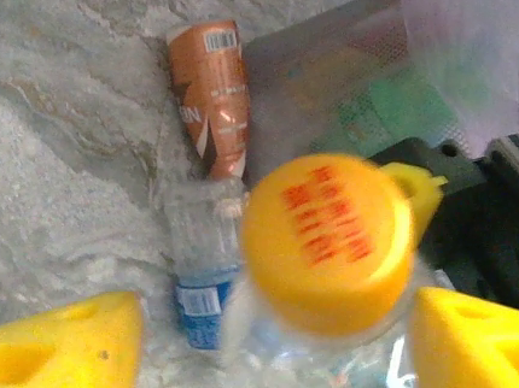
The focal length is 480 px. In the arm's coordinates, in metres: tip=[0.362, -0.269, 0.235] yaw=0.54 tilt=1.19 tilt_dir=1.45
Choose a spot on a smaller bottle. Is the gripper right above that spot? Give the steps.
Smaller bottle: pixel (204, 210)
Going straight down, the gripper lands: left of the picture
Error right in the picture ≈ 0.175 m
Error up in the picture ≈ 0.077 m
Picture right, in the arm's axes = (cos(yaw), sin(yaw)) = (cos(0.54), sin(0.54)) = (0.858, 0.514)
Picture up, in the arm's axes = (-sin(yaw), cos(yaw)) = (-0.514, 0.858)
Move = error right × picture right + error up × picture up = 0.175 × (0.858, 0.514) + 0.077 × (-0.514, 0.858) = (0.111, 0.156) m
New position = tip + move = (0.362, -0.269) + (0.111, 0.156) = (0.473, -0.113) m
Distance to move = √(0.111² + 0.156²) = 0.191 m
Lined up (within 0.02 m)? 0.191 ≥ 0.02, so no
